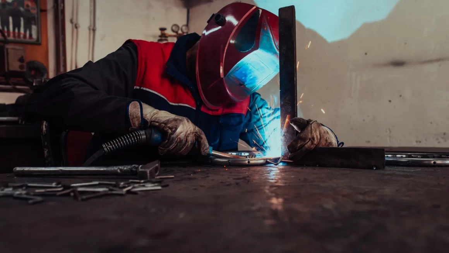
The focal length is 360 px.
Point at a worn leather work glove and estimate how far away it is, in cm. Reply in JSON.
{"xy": [169, 128], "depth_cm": 88.0}
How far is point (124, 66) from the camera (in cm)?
107.8
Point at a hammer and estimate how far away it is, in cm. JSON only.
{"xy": [93, 171], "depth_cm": 65.7}
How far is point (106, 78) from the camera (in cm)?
102.2
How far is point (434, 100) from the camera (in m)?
1.424
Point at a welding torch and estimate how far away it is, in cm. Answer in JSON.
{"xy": [146, 140], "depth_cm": 85.6}
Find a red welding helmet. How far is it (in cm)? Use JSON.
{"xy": [236, 54], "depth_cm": 106.5}
